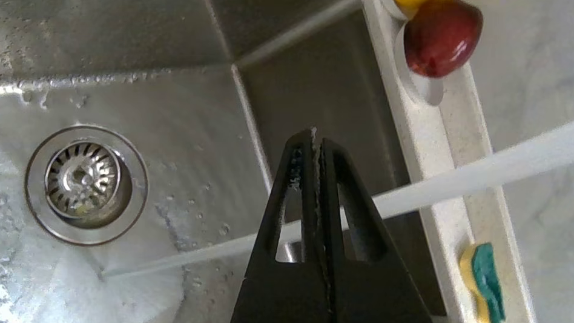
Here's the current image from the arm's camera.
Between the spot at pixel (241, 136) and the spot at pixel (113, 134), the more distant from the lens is the spot at pixel (241, 136).
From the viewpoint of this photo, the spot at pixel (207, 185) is 19.9 inches away.
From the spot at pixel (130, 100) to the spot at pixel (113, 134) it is 1.8 inches.
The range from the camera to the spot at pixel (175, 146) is 19.0 inches.
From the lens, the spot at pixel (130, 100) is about 17.8 inches away.
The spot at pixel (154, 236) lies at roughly 17.3 inches from the camera.
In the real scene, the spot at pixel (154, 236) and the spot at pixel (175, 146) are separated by 4.4 inches, point to point.
